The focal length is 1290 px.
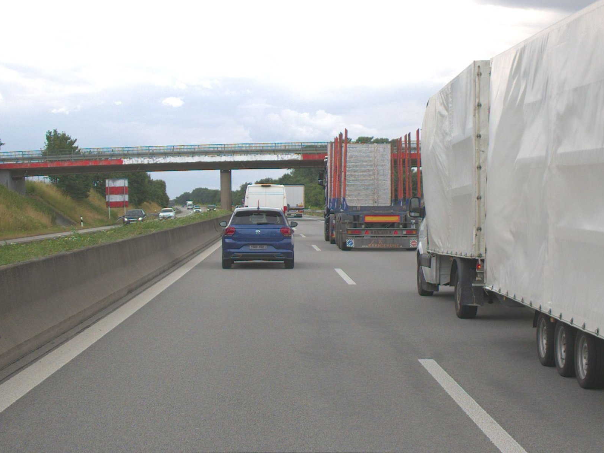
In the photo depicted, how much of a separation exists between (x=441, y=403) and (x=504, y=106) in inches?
218

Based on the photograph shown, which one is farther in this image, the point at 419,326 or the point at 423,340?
the point at 419,326

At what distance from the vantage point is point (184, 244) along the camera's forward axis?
1347 inches

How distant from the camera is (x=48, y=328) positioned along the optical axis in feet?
45.2

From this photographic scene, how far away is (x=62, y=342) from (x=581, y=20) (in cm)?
675

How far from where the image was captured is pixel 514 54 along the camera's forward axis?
14.6 m

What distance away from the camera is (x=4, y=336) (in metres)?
12.0

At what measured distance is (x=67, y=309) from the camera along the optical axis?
15.3 meters

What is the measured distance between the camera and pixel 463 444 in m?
8.34

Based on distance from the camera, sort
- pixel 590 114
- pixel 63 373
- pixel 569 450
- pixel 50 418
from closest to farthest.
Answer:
pixel 569 450 < pixel 50 418 < pixel 590 114 < pixel 63 373

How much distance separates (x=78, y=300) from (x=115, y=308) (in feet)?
8.15

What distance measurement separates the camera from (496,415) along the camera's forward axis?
371 inches

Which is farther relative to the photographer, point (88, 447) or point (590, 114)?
point (590, 114)

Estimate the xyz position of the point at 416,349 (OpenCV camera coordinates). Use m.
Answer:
(1.21, 1.30, 13.72)

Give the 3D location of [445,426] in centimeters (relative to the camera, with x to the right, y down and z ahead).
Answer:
(99, 137, 895)

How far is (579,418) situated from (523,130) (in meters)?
3.78

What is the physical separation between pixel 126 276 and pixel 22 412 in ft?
38.0

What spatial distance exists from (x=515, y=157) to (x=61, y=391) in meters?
6.32

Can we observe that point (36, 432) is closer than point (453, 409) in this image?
Yes

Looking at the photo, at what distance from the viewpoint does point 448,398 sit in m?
10.2

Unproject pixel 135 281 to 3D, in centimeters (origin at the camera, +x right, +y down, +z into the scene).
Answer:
(-279, 91, 2169)

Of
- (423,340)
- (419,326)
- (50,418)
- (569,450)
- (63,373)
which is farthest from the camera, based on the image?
(419,326)

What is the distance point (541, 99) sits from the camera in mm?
11872
